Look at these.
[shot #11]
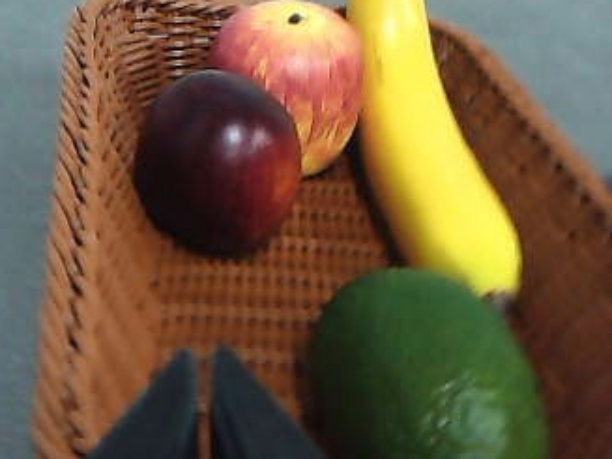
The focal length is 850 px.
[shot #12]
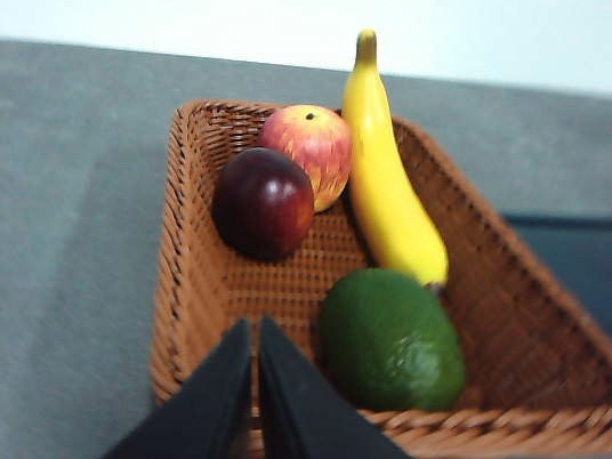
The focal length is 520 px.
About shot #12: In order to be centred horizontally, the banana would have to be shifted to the left.
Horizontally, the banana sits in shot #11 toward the right.
